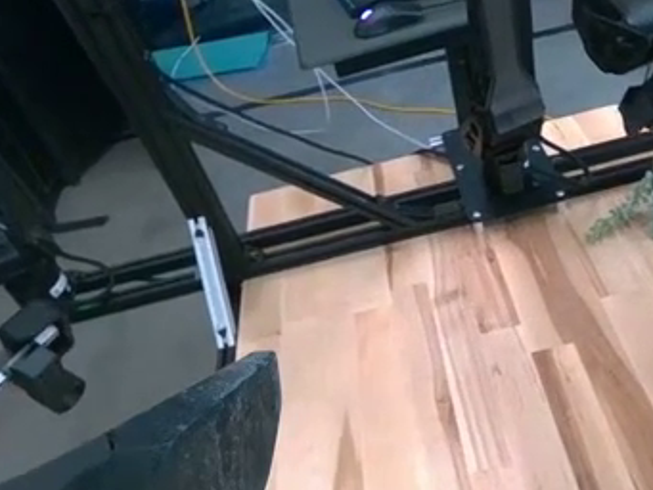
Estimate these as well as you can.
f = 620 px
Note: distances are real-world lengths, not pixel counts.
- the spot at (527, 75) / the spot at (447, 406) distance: 357 mm
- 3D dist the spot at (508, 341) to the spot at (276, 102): 2611 mm
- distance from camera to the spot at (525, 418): 543 mm
